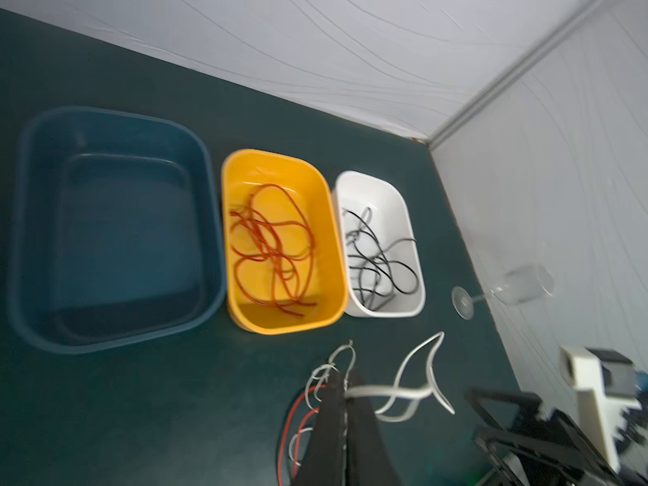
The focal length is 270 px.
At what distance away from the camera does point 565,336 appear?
1.824 feet

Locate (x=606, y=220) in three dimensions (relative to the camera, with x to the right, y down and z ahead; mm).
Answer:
(559, -41, 495)

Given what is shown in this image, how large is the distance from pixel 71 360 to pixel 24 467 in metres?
0.077

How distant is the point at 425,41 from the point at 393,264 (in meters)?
0.427

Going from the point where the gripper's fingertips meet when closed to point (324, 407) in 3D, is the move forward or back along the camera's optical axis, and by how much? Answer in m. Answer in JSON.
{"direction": "back", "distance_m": 0.019}

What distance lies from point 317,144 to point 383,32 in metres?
0.229

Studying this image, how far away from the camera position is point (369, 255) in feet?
1.695

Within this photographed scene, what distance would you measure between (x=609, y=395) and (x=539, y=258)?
1.457ft

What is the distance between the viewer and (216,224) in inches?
13.10

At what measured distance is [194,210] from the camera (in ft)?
1.272

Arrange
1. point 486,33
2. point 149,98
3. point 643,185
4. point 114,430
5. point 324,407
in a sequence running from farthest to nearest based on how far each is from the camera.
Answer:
1. point 486,33
2. point 643,185
3. point 149,98
4. point 114,430
5. point 324,407

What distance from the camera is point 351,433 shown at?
0.068 meters

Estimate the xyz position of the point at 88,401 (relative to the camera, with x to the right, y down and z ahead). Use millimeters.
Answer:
(-224, 141, 280)

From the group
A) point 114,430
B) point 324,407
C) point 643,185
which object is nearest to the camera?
point 324,407

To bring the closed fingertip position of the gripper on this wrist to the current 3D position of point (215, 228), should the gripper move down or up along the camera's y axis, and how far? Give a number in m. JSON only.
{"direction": "up", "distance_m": 0.064}

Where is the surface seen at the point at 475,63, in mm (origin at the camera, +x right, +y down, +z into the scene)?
(354, -393, 599)

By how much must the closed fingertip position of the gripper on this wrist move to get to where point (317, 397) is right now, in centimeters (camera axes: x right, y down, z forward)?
(-1.5, 14.9, 28.2)

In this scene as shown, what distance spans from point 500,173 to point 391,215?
1.144 feet

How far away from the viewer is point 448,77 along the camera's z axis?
618mm

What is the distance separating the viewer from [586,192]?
1.701 feet

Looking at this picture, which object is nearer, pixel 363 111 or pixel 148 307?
pixel 148 307

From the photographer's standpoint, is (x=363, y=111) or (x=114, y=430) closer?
(x=114, y=430)

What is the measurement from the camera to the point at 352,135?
2.073ft

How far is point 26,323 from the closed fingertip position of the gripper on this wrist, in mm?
288

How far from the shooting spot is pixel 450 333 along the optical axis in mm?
546

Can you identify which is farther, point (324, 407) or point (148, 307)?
point (148, 307)

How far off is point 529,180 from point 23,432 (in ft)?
2.853
